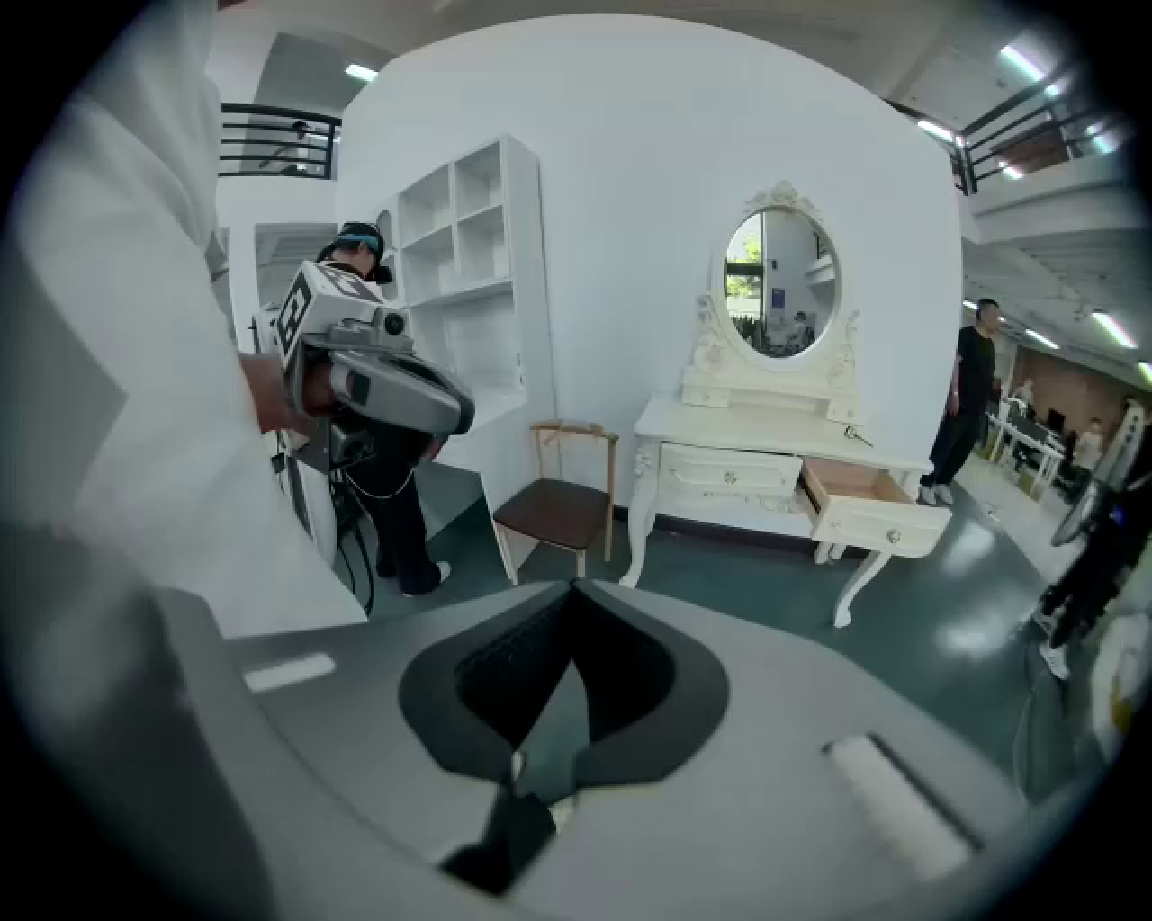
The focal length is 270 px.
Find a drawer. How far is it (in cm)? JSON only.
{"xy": [713, 472], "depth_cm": 74.7}
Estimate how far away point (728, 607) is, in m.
1.033
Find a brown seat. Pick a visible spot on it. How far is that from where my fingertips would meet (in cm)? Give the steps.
Where the fingertips would meet: pixel (557, 583), depth ≈ 10.7 cm
Brown seat: pixel (558, 513), depth ≈ 107.3 cm
Forward = object depth - fingertip depth = 107.3 - 10.7 = 96.6 cm
Right of the fingertips ≈ -5.6 cm
Down from the fingertips ≈ 18.1 cm
Distance = sqrt(forward^2 + right^2 + down^2) = sqrt(96.6^2 + (-5.6)^2 + 18.1^2) = 98.4 cm
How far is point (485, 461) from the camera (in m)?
1.035
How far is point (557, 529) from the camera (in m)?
0.988
